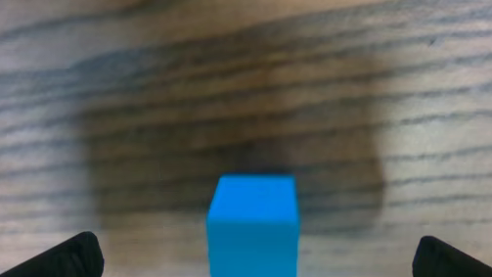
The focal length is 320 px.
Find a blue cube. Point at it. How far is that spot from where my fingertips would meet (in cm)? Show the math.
Where the fingertips would meet: at (256, 252), depth ≈ 9.9 cm
Blue cube: at (254, 230), depth ≈ 8.9 cm
Ahead = object depth - fingertip depth = 8.9 - 9.9 = -1.0 cm
Right of the fingertips ≈ -0.1 cm
Down from the fingertips ≈ -0.9 cm
Straight-line distance = √(ahead² + right² + down²) = √((-1.0)² + (-0.1)² + (-0.9)²) = 1.3 cm
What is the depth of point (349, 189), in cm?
11.1
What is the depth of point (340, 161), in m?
0.107
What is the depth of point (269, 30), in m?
0.092
